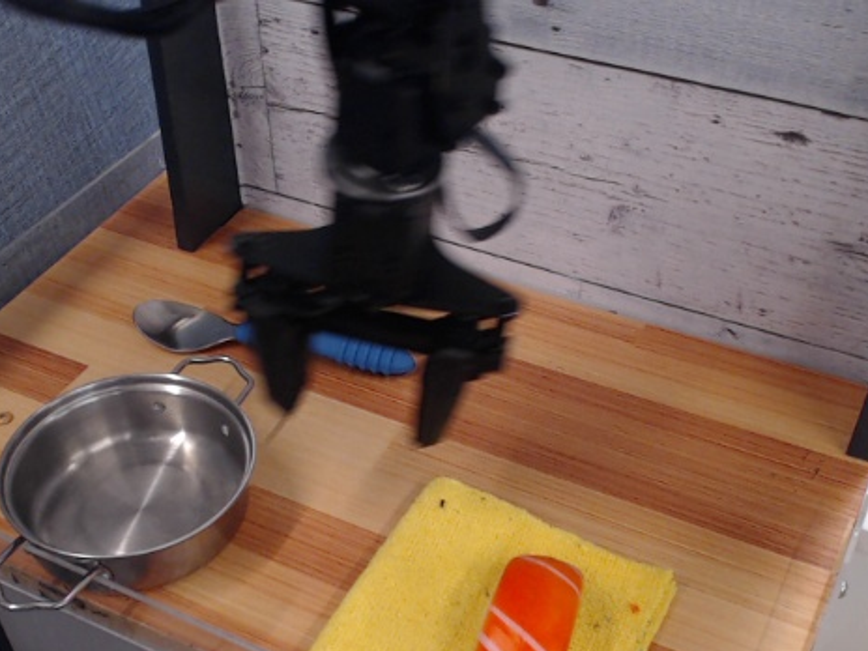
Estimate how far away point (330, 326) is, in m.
0.406
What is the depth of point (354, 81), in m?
0.332
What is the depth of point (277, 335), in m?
0.402
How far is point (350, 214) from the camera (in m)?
0.362
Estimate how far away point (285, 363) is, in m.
0.412
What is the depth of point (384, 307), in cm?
40.4
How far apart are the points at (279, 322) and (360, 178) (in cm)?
7.0
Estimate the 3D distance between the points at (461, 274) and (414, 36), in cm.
8.3
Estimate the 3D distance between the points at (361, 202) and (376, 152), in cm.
1.9
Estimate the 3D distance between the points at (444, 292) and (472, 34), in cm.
9.2
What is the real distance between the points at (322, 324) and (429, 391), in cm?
4.5
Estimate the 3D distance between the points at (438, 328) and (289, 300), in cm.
5.4
